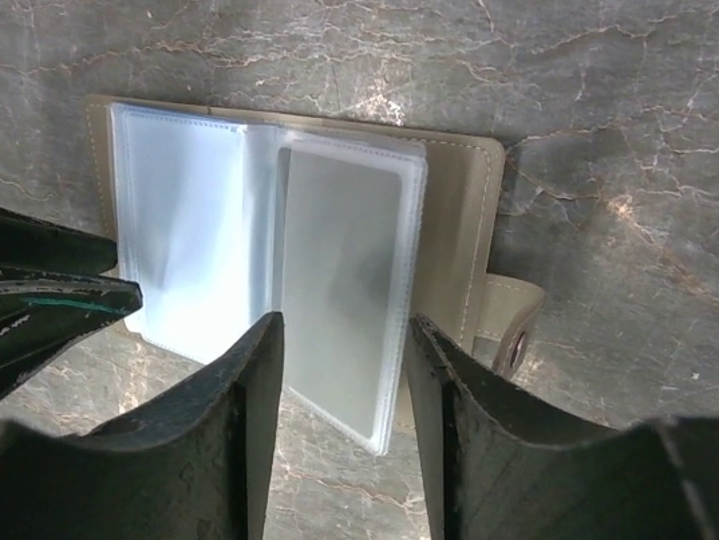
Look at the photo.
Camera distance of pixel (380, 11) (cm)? It's 15.8cm away.
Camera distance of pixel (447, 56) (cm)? It's 15.5cm away.
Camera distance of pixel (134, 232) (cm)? It's 20.5cm away.
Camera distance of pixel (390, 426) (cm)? It's 18.5cm away.
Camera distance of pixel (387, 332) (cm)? It's 17.4cm away.
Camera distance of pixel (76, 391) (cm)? It's 26.0cm away.
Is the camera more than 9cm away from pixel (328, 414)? yes
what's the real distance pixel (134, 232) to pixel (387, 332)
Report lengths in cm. Somewhere around 10.9cm.
